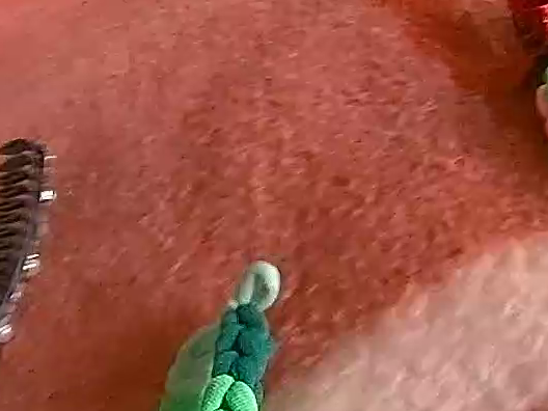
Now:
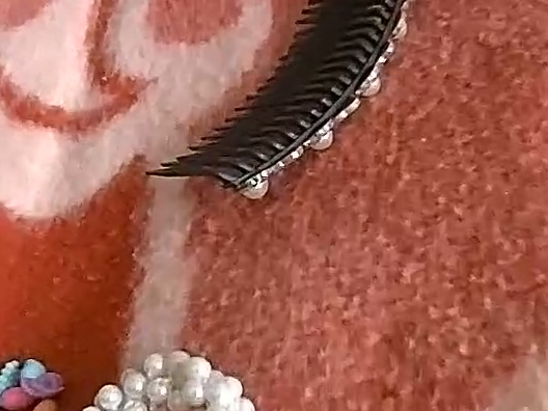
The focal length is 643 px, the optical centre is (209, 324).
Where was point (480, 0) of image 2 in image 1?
[97, 228]
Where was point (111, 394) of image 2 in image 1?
out of view
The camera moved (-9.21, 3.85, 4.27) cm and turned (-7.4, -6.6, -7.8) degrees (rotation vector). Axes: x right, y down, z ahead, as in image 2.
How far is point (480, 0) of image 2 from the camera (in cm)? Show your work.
In image 1: (97, 228)
Lens distortion: too large to triangulate
Depth by eye: about 16.9 cm
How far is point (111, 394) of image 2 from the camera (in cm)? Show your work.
In image 1: out of view, so can't triangulate
Depth by eye: about 15.3 cm
